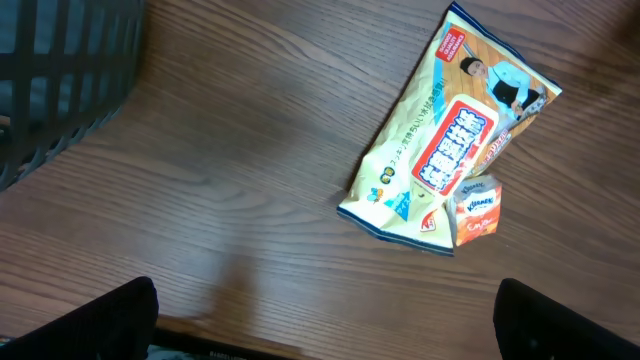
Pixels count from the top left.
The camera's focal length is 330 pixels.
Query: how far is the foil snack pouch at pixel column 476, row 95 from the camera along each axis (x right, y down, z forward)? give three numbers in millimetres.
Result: (154, -85, 321)
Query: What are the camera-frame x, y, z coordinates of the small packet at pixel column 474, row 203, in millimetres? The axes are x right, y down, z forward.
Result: (162, 24, 344)
